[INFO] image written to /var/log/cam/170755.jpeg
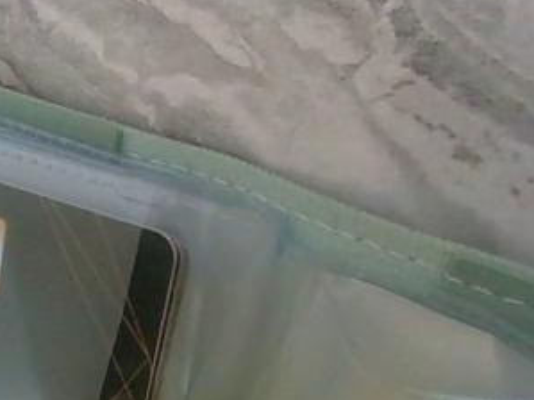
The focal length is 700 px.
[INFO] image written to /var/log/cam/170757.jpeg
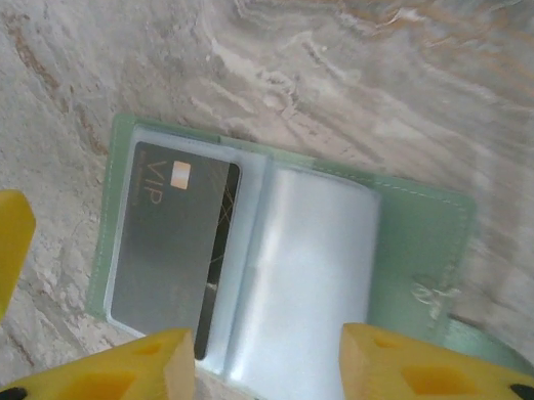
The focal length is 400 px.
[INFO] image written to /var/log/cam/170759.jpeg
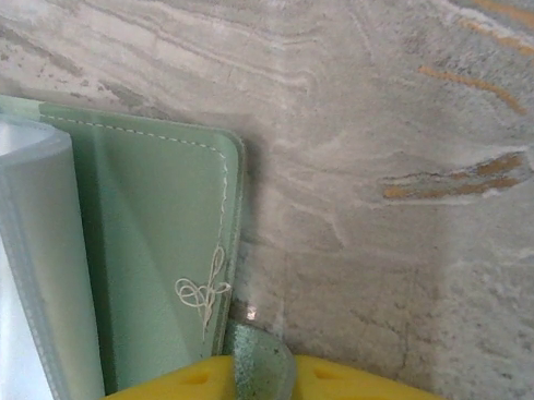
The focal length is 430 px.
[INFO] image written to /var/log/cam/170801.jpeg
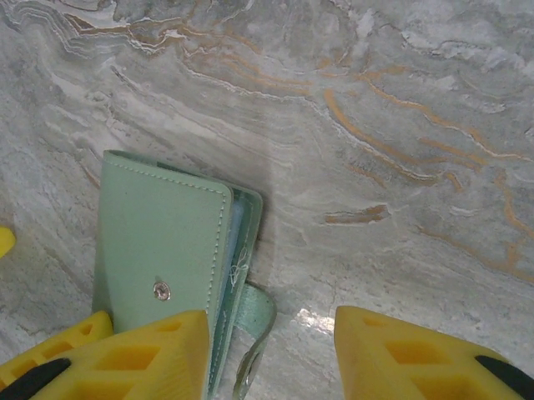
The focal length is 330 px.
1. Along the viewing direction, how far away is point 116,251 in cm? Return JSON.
{"answer_cm": 14.9}
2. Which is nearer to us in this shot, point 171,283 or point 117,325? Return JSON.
{"answer": "point 171,283"}
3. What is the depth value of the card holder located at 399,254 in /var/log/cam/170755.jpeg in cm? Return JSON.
{"answer_cm": 8.5}
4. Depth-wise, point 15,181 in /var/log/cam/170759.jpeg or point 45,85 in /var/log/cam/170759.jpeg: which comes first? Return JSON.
{"answer": "point 15,181 in /var/log/cam/170759.jpeg"}
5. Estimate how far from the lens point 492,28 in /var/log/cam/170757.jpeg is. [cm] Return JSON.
{"answer_cm": 12.8}
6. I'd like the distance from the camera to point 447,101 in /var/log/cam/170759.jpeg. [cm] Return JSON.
{"answer_cm": 7.4}
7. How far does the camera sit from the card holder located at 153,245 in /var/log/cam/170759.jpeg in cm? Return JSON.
{"answer_cm": 9.7}
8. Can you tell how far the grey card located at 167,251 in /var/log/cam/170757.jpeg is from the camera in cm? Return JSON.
{"answer_cm": 17.6}
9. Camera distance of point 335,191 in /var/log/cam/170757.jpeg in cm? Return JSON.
{"answer_cm": 14.7}
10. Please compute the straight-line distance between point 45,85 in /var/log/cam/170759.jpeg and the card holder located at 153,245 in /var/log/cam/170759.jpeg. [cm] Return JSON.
{"answer_cm": 5.4}
